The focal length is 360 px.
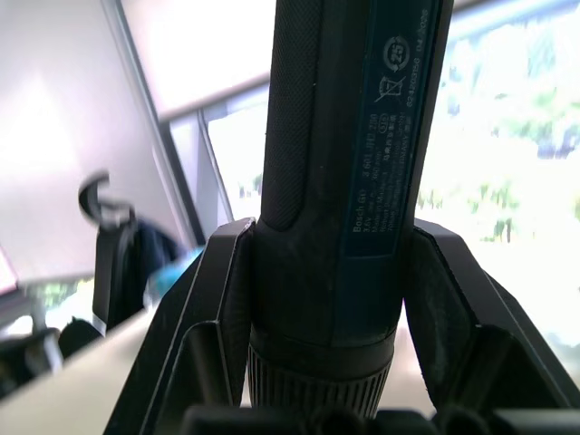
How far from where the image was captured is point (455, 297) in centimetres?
6.4

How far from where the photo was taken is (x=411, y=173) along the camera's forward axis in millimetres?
72

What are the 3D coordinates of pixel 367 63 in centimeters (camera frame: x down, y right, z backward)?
(-2.7, 1.4, -6.3)

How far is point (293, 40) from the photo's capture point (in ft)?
0.220

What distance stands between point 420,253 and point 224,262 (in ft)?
0.139

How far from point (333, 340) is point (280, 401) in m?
0.023

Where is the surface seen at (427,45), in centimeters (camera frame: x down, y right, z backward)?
(-3.1, 2.5, -6.5)

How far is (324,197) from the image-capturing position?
0.232ft

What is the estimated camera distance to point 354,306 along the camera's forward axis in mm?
77

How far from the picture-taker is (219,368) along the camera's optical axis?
6.3 cm

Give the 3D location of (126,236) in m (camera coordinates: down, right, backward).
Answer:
(0.057, -0.449, -0.970)

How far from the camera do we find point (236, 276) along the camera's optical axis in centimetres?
7.2

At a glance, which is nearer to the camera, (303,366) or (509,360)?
(509,360)

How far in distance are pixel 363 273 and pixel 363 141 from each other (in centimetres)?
2.7

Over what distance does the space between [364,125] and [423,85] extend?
14mm

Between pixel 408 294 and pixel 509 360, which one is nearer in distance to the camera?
pixel 509 360

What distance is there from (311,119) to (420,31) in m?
0.025

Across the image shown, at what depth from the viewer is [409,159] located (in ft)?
0.230

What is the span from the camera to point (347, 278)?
0.244 ft
